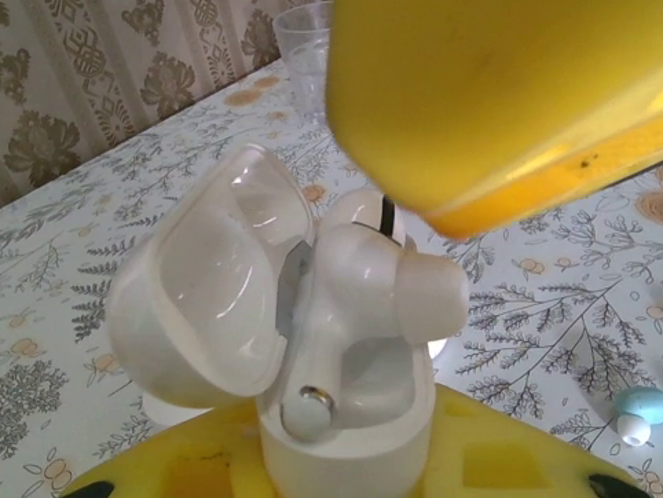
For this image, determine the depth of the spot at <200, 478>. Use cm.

7

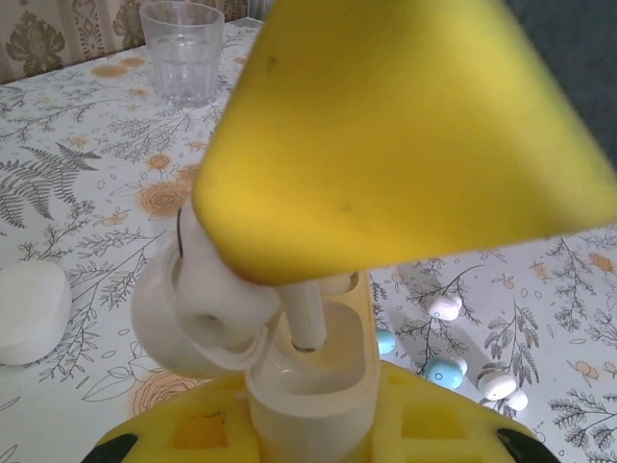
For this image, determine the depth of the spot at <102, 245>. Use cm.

29

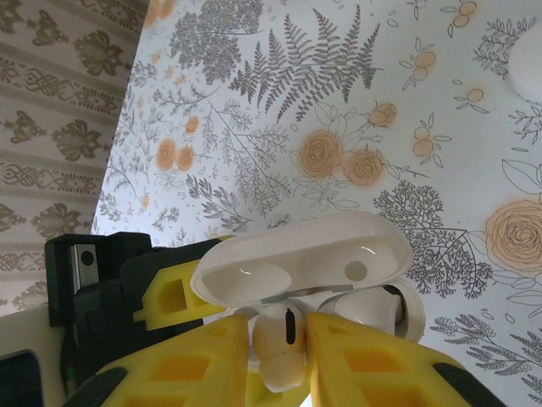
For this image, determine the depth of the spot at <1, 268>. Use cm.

51

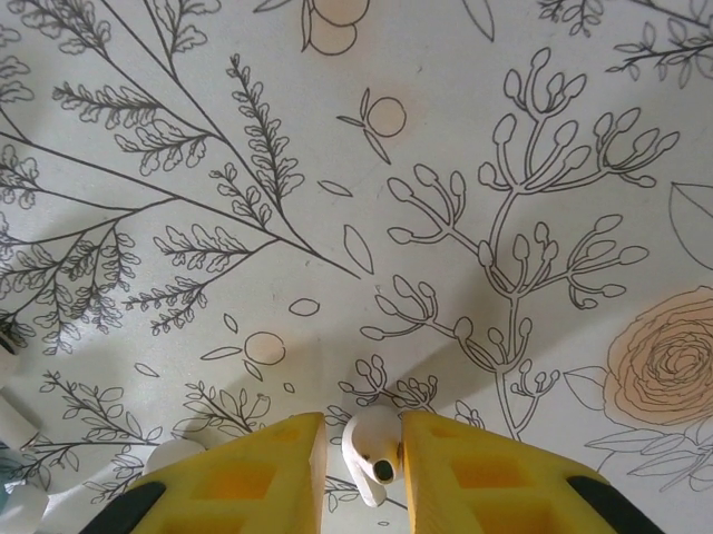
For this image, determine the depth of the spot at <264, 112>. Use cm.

8

